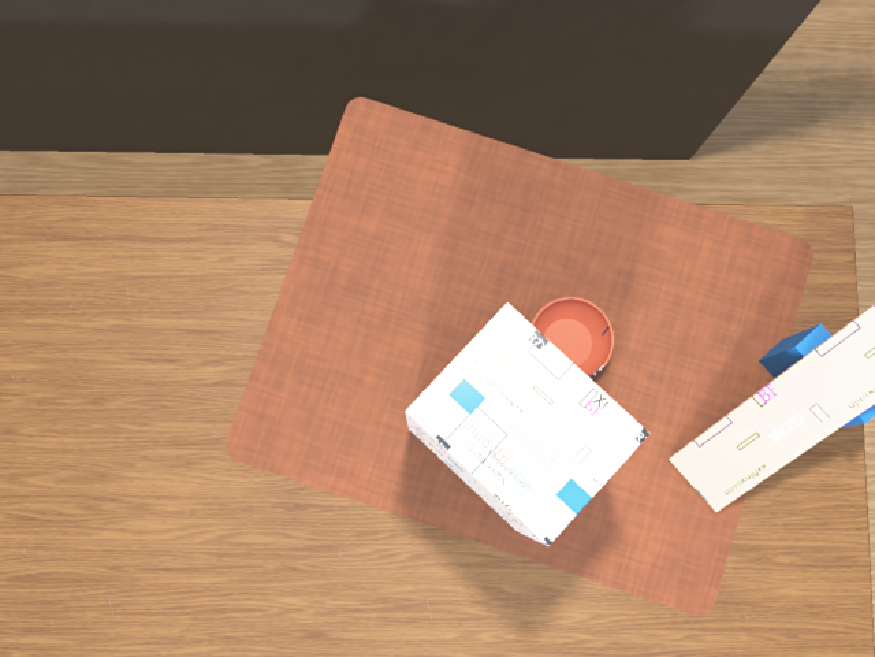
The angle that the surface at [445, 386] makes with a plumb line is 90°.
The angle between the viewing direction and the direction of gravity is 8°.
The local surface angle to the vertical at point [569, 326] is 88°.
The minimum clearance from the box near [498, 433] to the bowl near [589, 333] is 16mm.
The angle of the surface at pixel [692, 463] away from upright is 51°.
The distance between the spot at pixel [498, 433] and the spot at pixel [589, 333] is 302mm.
